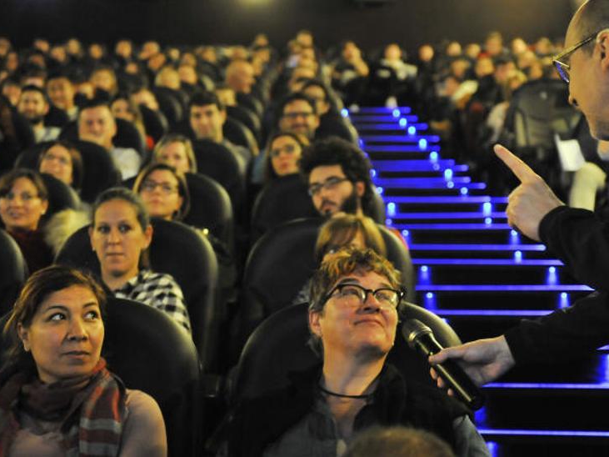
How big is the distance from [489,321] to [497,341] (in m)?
2.41

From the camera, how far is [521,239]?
5.58 meters

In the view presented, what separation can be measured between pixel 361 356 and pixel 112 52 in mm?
16027

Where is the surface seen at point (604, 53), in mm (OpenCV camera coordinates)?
(399, -233, 1643)

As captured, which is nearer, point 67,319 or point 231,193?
point 67,319

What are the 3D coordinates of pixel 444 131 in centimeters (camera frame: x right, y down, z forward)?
(106, -73, 937)

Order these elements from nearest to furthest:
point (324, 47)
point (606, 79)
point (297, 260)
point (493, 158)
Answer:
point (606, 79)
point (297, 260)
point (493, 158)
point (324, 47)

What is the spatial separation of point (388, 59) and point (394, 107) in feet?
6.84

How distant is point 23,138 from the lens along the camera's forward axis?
23.8ft

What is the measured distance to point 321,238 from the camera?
352 cm

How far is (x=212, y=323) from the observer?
154 inches

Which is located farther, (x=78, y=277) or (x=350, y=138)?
(x=350, y=138)

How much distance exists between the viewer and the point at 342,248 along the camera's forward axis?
304 centimetres

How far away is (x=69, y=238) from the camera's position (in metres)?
4.17

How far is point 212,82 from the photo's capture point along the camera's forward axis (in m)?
11.1

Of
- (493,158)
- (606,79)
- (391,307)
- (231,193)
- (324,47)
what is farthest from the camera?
(324,47)

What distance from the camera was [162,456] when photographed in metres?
2.69

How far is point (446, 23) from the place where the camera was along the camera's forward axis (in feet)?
61.7

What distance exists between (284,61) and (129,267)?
35.9ft

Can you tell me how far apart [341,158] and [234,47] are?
1248cm

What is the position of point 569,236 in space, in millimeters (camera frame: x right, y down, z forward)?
(339, 10, 1581)

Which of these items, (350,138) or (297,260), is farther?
(350,138)

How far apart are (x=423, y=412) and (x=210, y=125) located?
4320 mm
